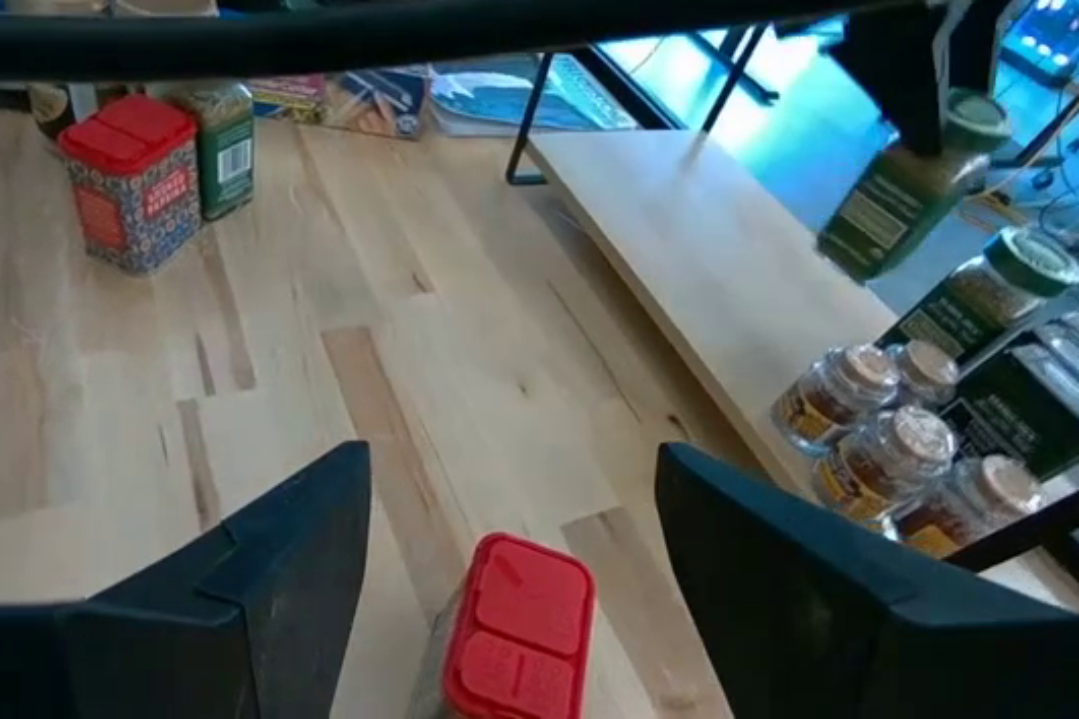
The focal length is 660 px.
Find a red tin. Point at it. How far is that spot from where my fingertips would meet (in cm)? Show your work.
Where the fingertips would meet: pixel (520, 468), depth ≈ 10.9 cm
Red tin: pixel (519, 622), depth ≈ 23.1 cm
Forward = object depth - fingertip depth = 23.1 - 10.9 = 12.2 cm
Right of the fingertips ≈ 1.1 cm
Down from the fingertips ≈ 7.5 cm
Distance = √(forward² + right² + down²) = √(12.2² + 1.1² + 7.5²) = 14.4 cm
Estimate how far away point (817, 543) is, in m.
0.069
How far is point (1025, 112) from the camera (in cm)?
313.6
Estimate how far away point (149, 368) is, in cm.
35.9
